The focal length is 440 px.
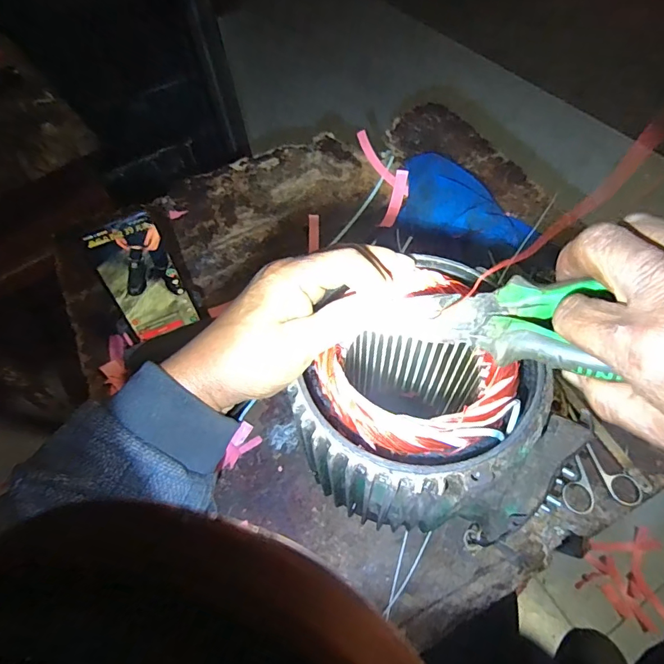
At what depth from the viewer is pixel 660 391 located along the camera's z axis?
7.16 inches

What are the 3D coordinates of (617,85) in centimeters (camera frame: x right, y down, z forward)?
(138.6, -119.5, 215.9)

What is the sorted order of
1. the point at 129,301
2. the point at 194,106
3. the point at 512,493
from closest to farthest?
the point at 512,493
the point at 129,301
the point at 194,106

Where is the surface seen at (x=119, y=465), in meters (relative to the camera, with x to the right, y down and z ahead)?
(-0.117, 0.074, 0.246)

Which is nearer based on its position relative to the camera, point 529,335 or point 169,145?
point 529,335

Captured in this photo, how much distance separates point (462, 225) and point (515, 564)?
1.393 ft

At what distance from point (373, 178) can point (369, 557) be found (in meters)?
0.57

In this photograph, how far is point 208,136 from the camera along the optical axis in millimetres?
1205

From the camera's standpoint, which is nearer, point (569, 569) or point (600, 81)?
point (569, 569)

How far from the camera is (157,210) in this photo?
0.74 metres

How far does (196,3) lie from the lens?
37.49 inches

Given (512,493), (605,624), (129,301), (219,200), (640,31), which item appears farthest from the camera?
(640,31)

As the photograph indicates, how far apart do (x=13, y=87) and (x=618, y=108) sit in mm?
2534

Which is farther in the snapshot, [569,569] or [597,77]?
[597,77]

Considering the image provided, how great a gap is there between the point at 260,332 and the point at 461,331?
0.12 m

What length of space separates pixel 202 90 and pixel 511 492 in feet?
3.90

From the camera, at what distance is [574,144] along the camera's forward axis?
65.72 inches

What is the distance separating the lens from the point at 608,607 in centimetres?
89.8

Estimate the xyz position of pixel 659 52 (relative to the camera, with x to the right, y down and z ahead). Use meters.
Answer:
(1.460, -1.245, 1.981)

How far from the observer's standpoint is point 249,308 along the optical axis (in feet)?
0.89

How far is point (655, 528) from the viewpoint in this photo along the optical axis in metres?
0.97

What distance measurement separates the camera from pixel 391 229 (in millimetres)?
673

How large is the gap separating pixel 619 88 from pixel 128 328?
258.8 centimetres
